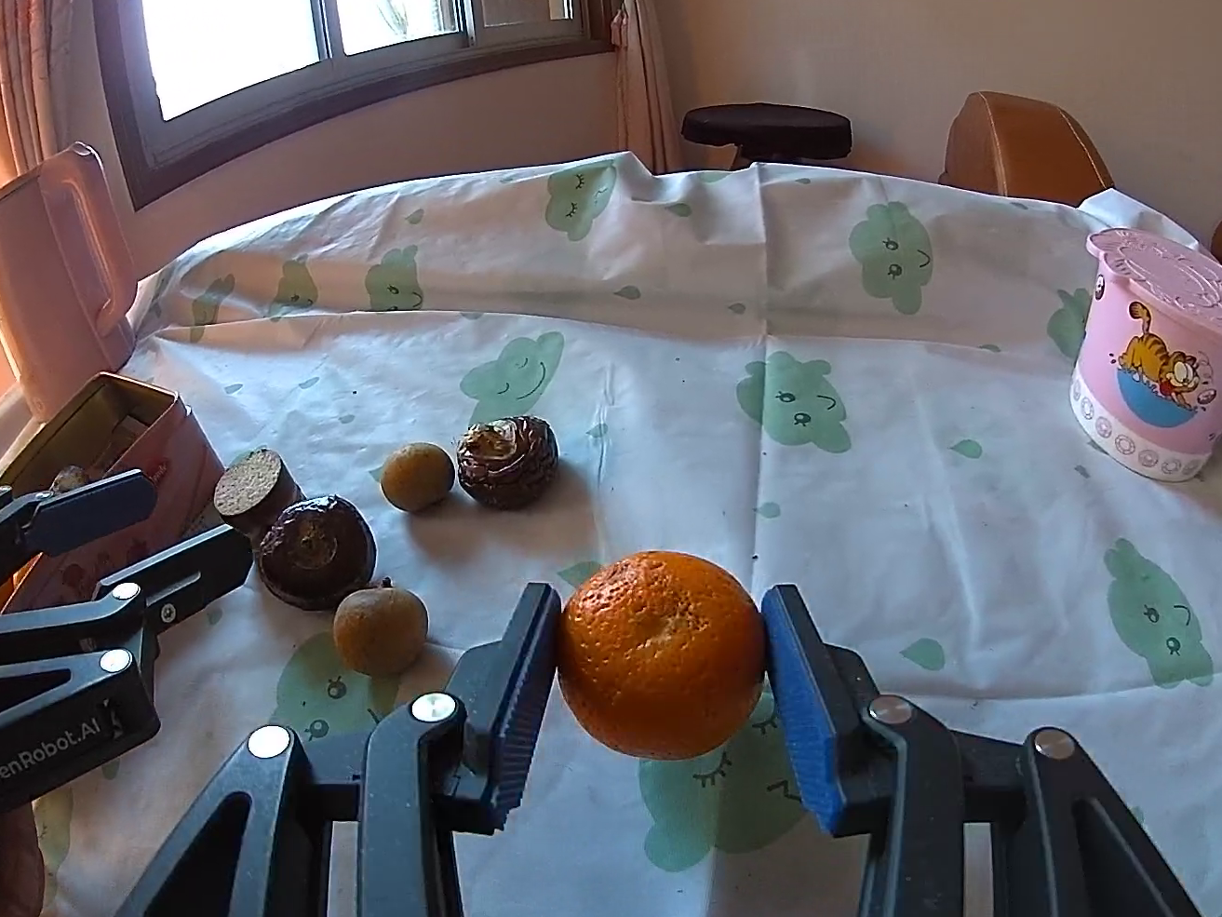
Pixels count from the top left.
**After a quarter turn to the left, which edge would the brown round fruit near (420, 469) be closer to, the top or bottom?**
bottom

**If a waterline drawn on the image rose steadily from its bottom edge, which of the large orange near (663, 633) or the brown round fruit near (420, 469) would it reach last?**
the brown round fruit

**From the camera's view, which of the two is not the rightmost: the brown round fruit near (420, 469) or the large orange near (663, 633)?**
the brown round fruit

**If objects in the photo were listed from top to bottom, which of the brown round fruit near (420, 469) or the large orange near (663, 633) would come later?**
the large orange

